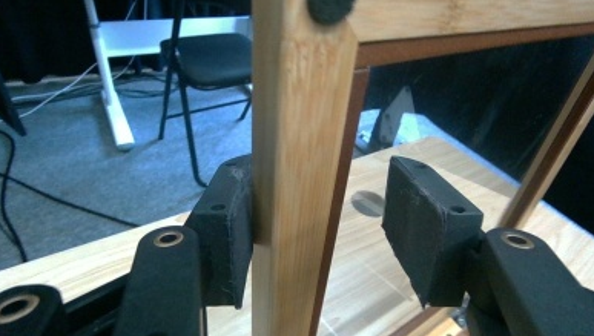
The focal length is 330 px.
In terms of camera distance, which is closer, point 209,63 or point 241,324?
point 241,324

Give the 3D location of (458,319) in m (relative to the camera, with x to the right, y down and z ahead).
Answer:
(0.124, 0.117, 0.255)

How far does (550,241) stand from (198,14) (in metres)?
1.688

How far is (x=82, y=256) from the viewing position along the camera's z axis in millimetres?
326

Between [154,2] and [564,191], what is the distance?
6.155 feet

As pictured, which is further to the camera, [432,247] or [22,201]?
[22,201]

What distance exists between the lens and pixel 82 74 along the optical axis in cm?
163.4

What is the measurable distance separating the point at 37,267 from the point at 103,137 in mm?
1246

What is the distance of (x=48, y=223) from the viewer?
3.409 feet

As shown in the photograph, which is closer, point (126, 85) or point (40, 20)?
point (40, 20)

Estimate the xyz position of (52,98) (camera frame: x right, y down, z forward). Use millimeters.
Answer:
(-1140, -322, 1529)

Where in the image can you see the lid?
(300, 141)

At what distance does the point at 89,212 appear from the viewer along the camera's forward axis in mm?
1092

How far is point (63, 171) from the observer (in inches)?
47.93

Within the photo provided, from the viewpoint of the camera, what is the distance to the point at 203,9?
1.662 metres

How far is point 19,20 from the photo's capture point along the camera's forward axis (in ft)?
4.722

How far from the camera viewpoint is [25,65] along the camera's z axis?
1523 millimetres
